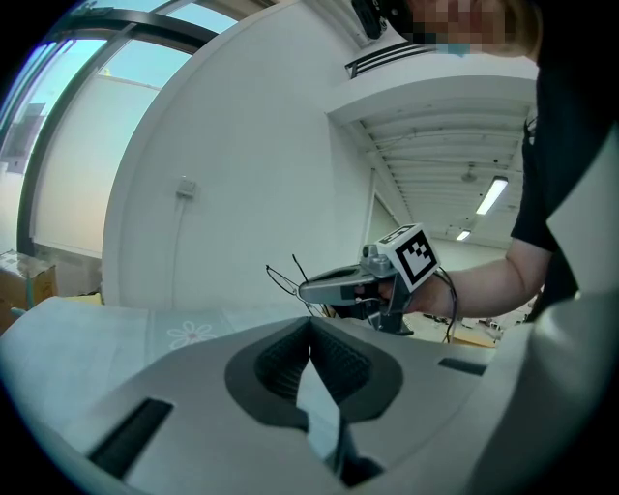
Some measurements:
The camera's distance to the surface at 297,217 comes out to 112.4 cm.
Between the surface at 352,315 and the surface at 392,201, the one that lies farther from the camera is the surface at 392,201.
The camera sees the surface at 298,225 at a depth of 114.6 cm.
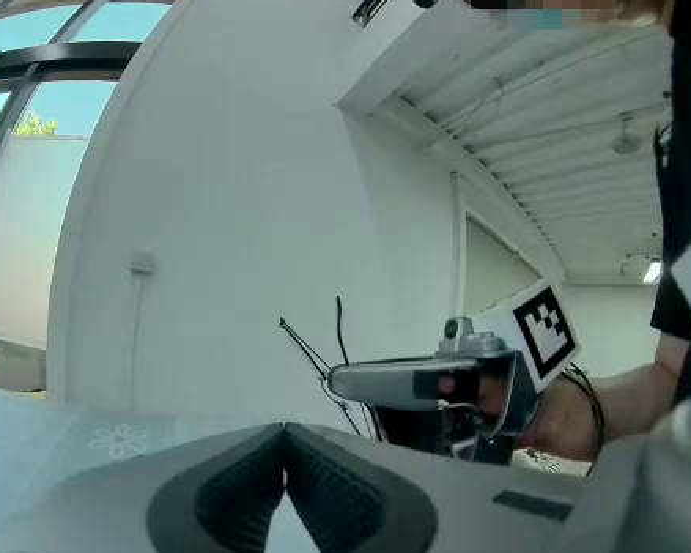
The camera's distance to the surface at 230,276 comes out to 93.6 cm.
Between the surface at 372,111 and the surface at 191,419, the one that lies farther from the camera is the surface at 372,111.
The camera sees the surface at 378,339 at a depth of 137.2 cm.
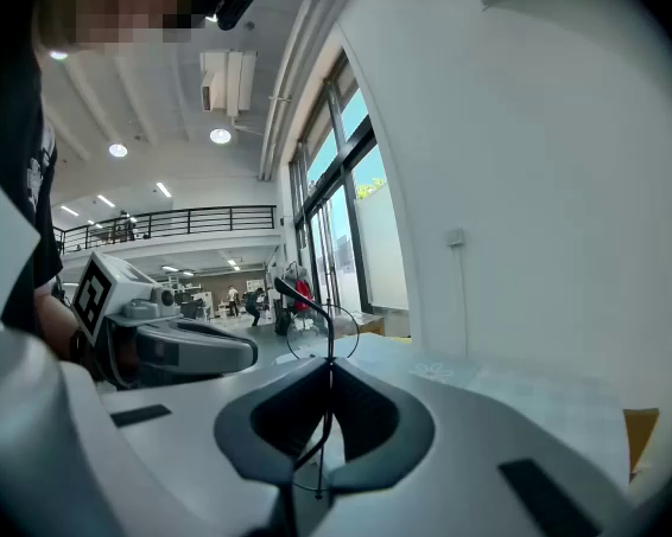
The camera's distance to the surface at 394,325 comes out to 192.3 cm.
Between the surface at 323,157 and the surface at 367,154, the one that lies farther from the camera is the surface at 323,157.
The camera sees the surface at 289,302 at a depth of 346.2 cm.
